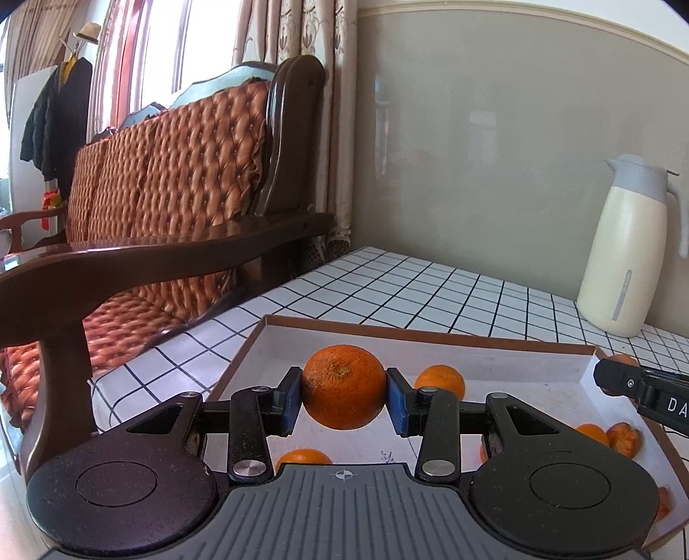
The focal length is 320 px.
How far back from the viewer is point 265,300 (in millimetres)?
407

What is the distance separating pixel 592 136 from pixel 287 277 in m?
0.639

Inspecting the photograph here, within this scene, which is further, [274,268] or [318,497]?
[274,268]

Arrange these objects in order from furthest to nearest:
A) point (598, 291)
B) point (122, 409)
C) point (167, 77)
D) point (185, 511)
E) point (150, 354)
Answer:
point (167, 77), point (598, 291), point (150, 354), point (122, 409), point (185, 511)

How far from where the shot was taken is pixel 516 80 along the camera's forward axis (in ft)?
1.397

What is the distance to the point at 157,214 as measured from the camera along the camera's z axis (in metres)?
0.689

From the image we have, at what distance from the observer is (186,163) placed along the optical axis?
0.628 meters

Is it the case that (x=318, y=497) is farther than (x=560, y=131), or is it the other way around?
(x=560, y=131)

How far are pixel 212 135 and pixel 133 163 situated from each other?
437 millimetres

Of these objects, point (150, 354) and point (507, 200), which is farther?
point (507, 200)

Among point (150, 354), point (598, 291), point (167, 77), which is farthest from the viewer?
point (167, 77)

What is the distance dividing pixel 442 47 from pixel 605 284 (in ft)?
1.712

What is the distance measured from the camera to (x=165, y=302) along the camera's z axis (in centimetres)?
69.5

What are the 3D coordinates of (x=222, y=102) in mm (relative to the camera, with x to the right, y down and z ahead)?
(-264, -424, 568)

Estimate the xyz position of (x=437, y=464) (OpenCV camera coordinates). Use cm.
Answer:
(2.0, 3.7, 6.2)

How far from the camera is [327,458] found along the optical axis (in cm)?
18.1

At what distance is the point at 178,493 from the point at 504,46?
0.708m

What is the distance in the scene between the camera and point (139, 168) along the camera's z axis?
765 millimetres

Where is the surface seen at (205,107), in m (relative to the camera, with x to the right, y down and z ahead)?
(-0.318, -0.437, 0.595)

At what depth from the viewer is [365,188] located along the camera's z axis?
0.663m

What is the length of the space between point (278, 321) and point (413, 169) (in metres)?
0.468

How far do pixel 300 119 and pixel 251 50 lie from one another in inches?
11.54

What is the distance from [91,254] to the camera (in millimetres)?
246
